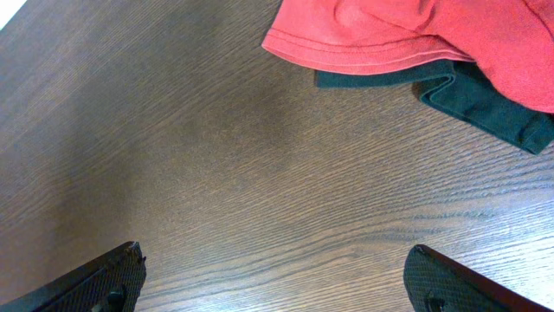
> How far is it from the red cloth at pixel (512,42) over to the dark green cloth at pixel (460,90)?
3.6cm
